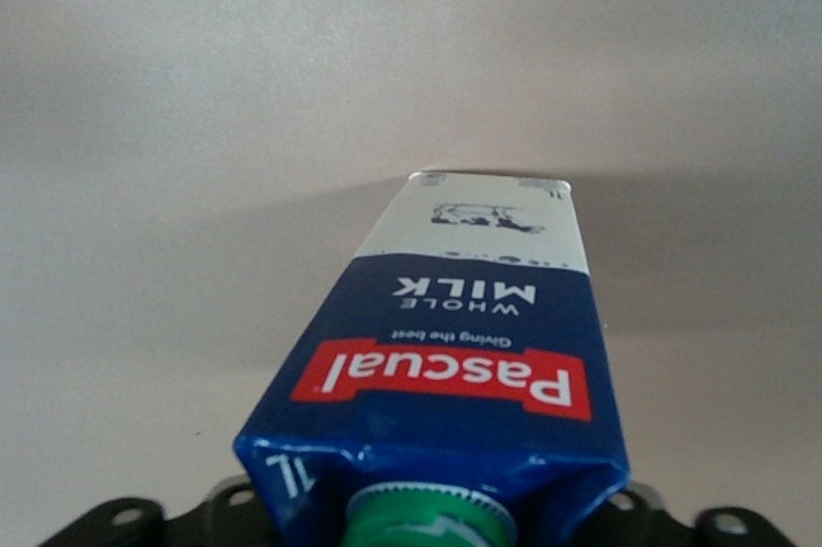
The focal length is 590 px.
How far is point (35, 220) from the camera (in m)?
0.29
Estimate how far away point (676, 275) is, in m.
0.28
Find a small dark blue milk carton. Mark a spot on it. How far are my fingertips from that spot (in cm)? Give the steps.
Where the fingertips would meet: at (446, 465), depth ≈ 16.4 cm
Small dark blue milk carton: at (433, 440), depth ≈ 9.6 cm
Forward = object depth - fingertip depth = 9.6 - 16.4 = -6.8 cm
Right of the fingertips ≈ 0.2 cm
Down from the fingertips ≈ -3.0 cm
Straight-line distance = √(forward² + right² + down²) = √((-6.8)² + 0.2² + (-3.0)²) = 7.4 cm
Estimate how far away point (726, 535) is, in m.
0.10
